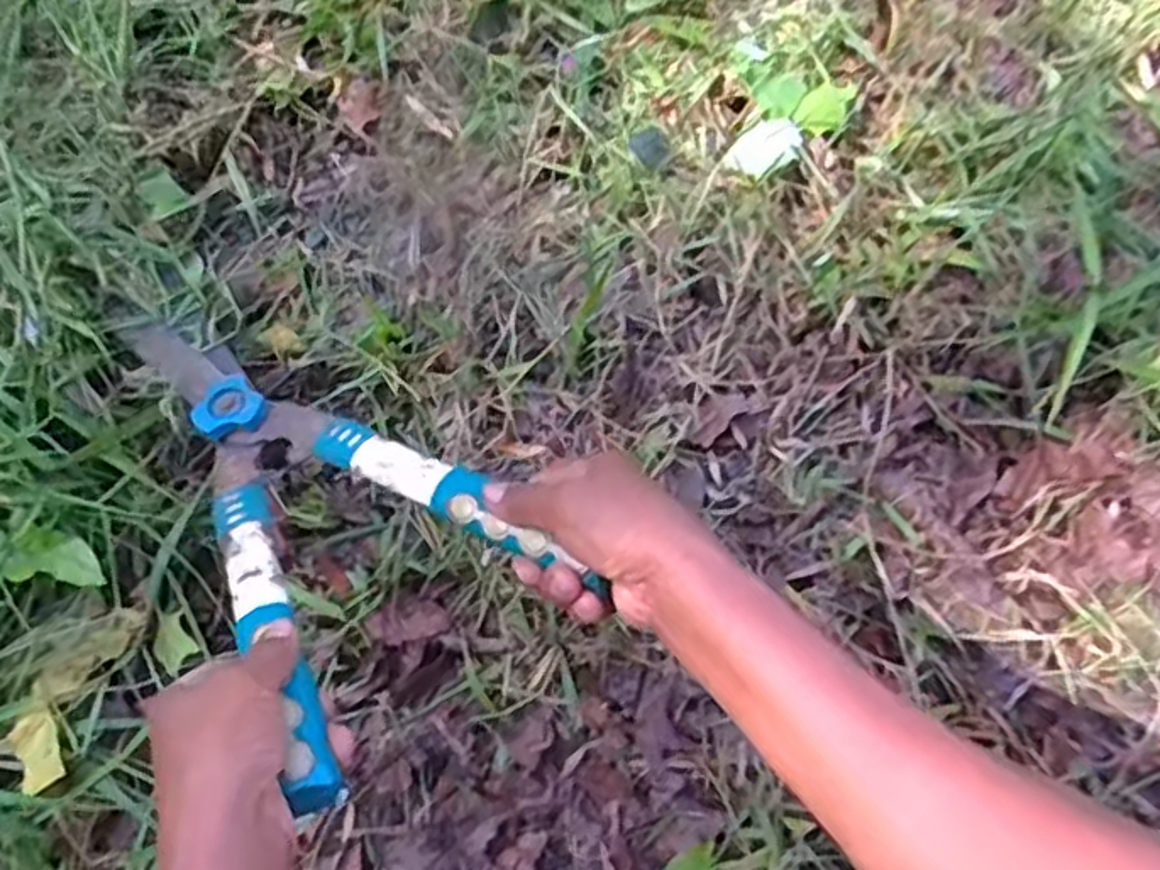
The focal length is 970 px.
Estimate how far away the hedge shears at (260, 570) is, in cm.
54.6
